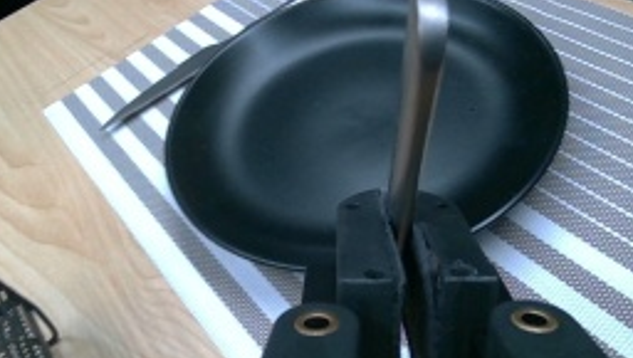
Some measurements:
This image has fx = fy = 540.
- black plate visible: YES
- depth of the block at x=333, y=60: Block not visible
